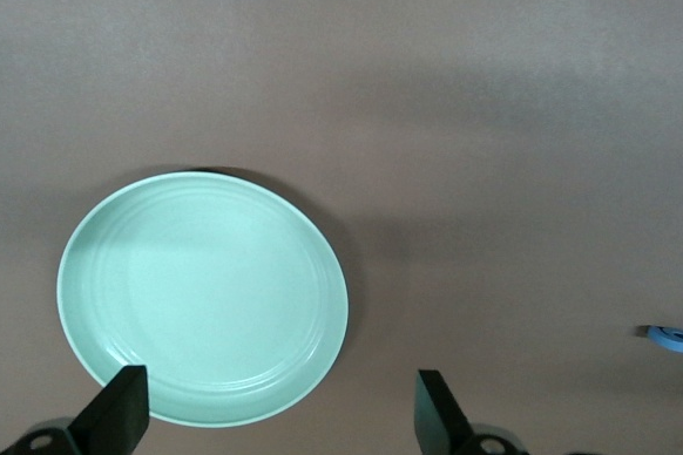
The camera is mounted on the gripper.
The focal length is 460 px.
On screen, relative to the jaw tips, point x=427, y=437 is lower.
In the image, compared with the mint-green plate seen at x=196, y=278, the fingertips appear lower.
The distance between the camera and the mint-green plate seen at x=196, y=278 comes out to 332mm.
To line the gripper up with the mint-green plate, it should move 74mm to the left and 4mm up.
